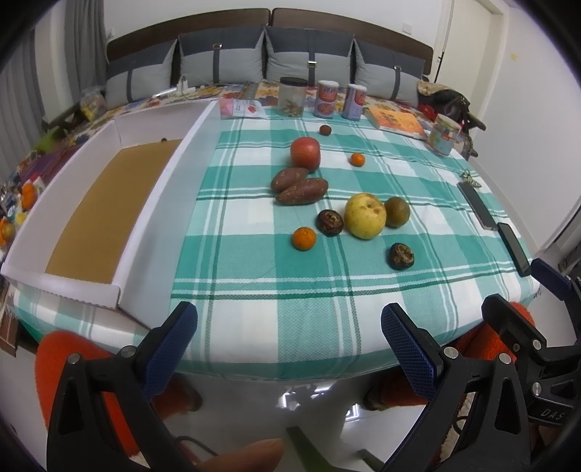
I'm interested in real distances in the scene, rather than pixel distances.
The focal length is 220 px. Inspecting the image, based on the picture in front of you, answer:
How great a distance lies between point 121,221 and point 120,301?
0.795 feet

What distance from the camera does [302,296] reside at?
0.263 metres

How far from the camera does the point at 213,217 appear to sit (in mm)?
332

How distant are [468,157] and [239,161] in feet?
4.922

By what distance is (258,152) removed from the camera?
0.456m

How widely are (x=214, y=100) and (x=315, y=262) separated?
42.2cm

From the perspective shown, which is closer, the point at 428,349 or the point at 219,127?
the point at 428,349

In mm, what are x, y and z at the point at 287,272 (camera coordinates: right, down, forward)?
(-1, 41, 281)

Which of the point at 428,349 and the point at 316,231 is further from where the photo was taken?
the point at 316,231

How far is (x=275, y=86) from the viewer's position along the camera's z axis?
3.564 ft

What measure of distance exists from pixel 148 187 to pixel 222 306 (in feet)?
0.945

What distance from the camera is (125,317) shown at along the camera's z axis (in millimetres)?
151

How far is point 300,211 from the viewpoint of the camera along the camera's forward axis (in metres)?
0.351

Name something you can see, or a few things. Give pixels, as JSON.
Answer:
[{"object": "empty box", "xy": [145, 203]}]

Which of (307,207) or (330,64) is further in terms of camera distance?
(330,64)

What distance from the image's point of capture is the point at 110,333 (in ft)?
0.647

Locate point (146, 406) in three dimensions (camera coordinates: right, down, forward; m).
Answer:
(-0.040, 0.048, 0.041)

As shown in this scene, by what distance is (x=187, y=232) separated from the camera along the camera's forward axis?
311 millimetres
